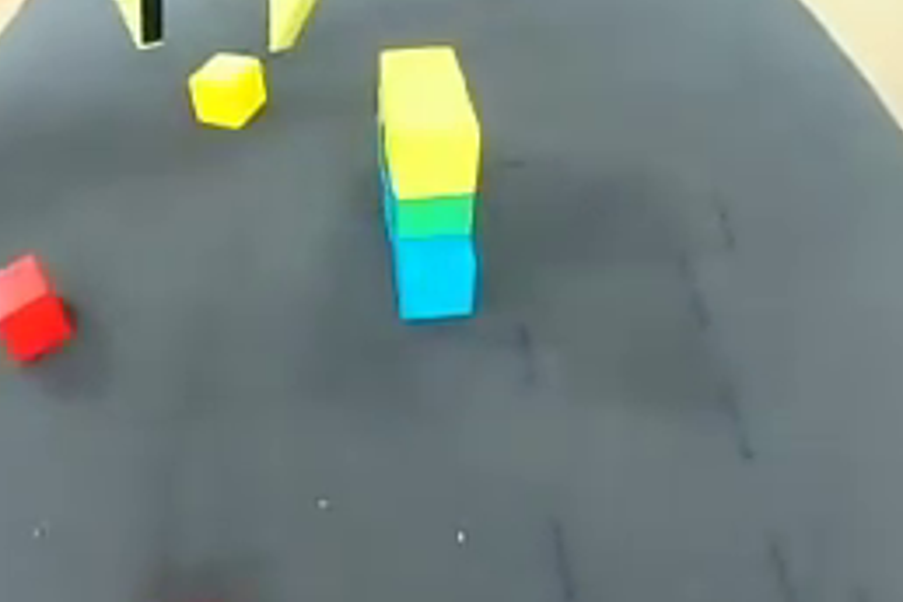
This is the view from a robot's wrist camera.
Input: Work out how far the red cube near (33, 320) is from the yellow cube near (428, 127). Reply in plain English.
Output: Straight-line distance, the red cube near (33, 320) to the yellow cube near (428, 127): 0.186 meters.
Input: Give me the width of the yellow cube near (428, 127), please. Reply in plain English.
Output: The width across the yellow cube near (428, 127) works out to 0.033 meters.
Input: Please tell me the depth of the yellow cube near (428, 127) as seen from the camera. Reply in plain English.
Output: From the viewpoint of this photo, the yellow cube near (428, 127) is 0.248 meters away.
